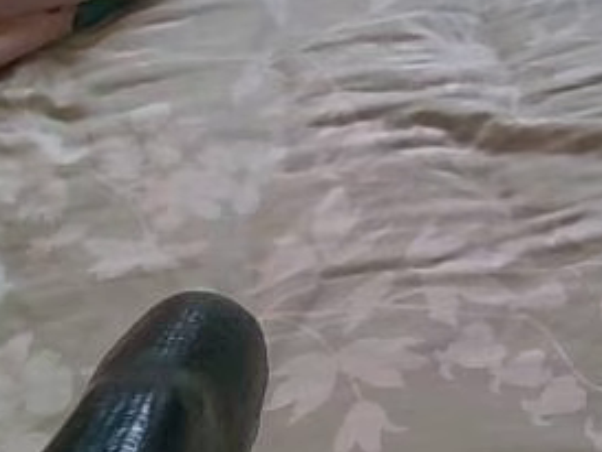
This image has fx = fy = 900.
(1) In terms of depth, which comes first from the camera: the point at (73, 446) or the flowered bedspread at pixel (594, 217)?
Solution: the point at (73, 446)
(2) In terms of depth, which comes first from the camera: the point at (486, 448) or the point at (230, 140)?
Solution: the point at (486, 448)
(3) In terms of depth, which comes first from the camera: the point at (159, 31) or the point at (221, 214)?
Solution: the point at (221, 214)
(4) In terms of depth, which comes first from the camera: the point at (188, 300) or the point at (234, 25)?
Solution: the point at (188, 300)
